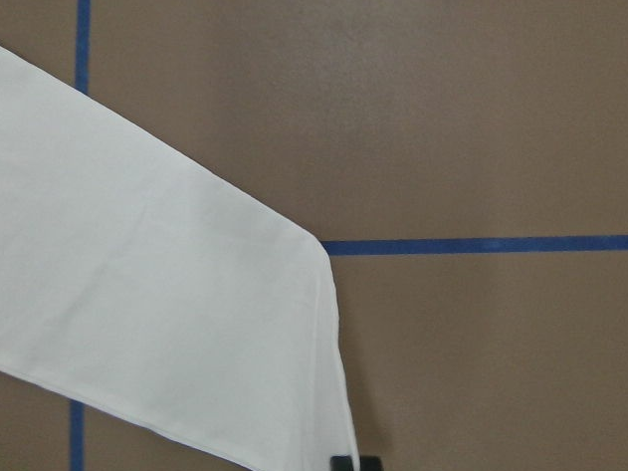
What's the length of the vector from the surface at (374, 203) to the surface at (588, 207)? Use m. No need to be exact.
Roughly 0.14 meters.
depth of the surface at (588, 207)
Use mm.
Roughly 304 millimeters.
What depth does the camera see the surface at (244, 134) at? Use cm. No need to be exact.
Roughly 32 centimeters.
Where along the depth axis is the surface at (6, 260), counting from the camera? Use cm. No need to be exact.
Roughly 32 centimeters.
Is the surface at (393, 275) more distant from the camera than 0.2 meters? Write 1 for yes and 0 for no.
1
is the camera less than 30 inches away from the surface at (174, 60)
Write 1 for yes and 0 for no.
1
